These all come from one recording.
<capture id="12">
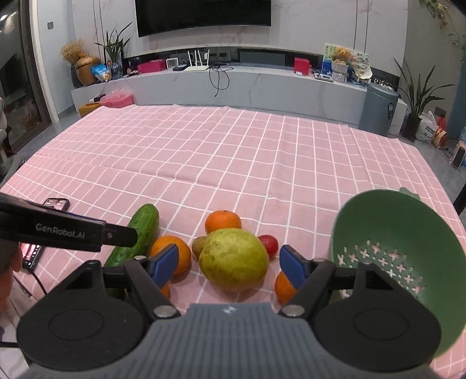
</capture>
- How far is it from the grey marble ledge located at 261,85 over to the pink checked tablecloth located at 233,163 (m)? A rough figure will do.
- 1.39 m
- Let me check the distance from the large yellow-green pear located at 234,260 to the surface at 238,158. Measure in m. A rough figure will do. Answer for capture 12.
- 0.25 m
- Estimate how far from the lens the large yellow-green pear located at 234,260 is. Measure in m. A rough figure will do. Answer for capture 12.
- 0.19 m
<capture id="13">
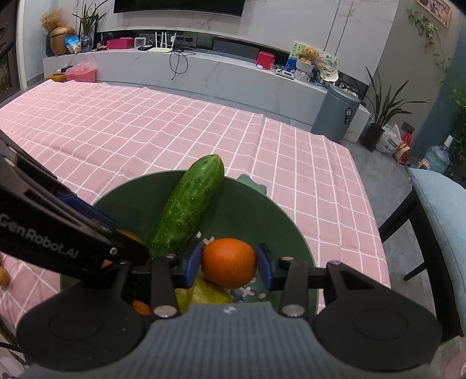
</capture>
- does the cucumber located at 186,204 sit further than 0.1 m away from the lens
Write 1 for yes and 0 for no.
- 1
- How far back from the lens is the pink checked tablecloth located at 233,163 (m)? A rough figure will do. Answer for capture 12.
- 0.39 m
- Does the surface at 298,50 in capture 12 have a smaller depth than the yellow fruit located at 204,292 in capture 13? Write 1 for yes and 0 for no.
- 0
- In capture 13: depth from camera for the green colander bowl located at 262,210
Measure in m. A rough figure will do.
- 0.21 m
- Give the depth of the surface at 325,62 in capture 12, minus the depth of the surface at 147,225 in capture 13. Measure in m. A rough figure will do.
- 1.21 m
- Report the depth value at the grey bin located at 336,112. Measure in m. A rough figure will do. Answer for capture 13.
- 1.26 m
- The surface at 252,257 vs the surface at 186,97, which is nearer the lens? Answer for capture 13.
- The surface at 252,257
